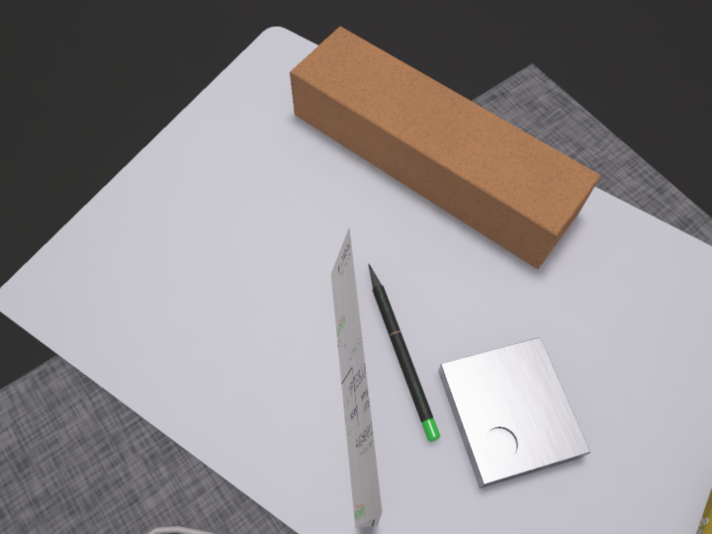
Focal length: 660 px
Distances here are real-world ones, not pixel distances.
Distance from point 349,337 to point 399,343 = 0.037 metres
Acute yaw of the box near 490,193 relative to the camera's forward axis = 53°
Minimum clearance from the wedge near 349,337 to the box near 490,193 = 0.073 metres
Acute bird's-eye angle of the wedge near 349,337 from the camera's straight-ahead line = 7°
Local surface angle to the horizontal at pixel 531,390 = 0°
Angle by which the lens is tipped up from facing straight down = 27°
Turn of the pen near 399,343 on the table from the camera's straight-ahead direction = 19°
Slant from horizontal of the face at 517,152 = 0°
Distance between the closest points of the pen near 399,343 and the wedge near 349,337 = 0.012 metres
